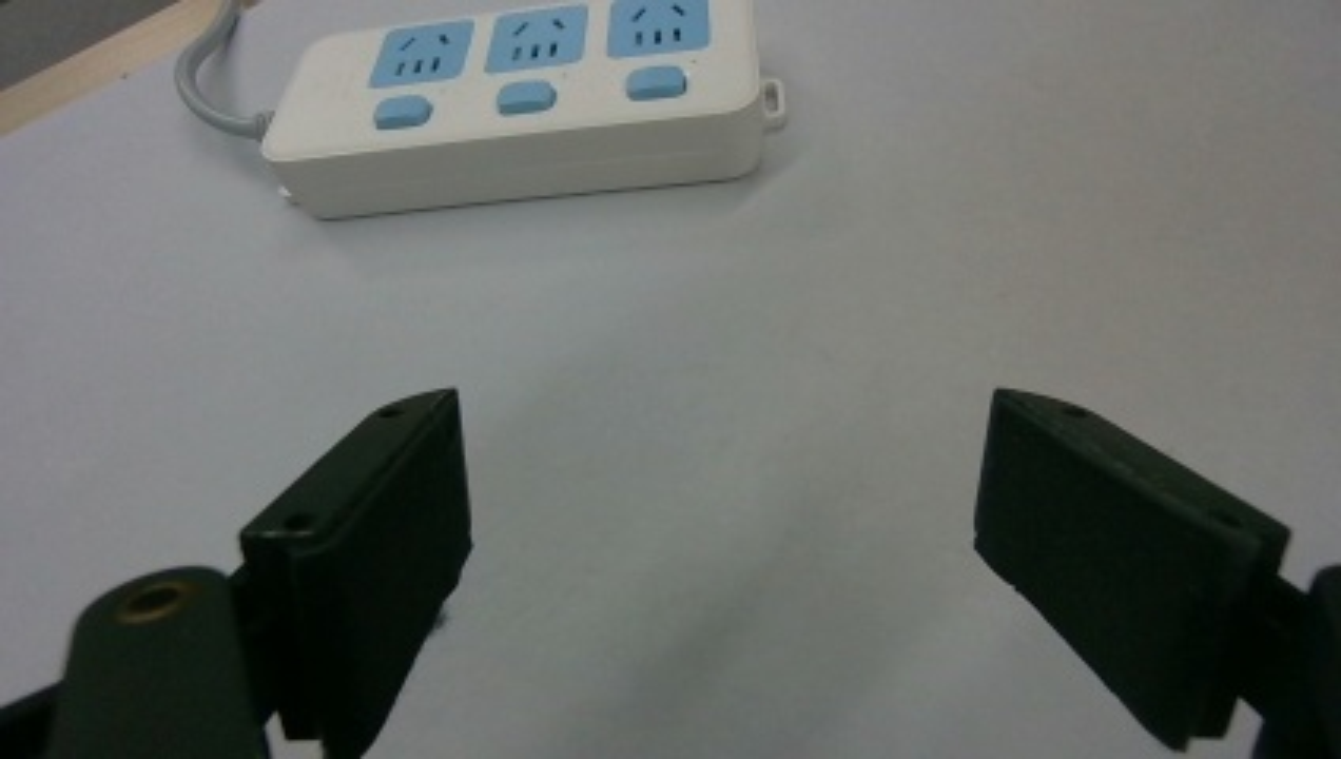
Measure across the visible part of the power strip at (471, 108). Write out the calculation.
Actual span ≈ 16.6 cm
Edges: (271, 128), (768, 79)
Span in pixels = sqrt((768 - 271)^2 + (128 - 79)^2) = 499 px
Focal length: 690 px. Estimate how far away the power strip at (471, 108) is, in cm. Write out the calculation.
Distance from the camera = focal length * actual span / span in pixels = 690 * 16.6 / 499 = 23.0 cm
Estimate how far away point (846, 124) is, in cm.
24.1
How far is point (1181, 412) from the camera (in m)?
0.171
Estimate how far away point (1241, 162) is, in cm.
21.1
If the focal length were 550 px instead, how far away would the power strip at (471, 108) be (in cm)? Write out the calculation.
Distance from the camera = focal length * actual span / span in pixels = 550 * 16.6 / 499 = 18.3 cm
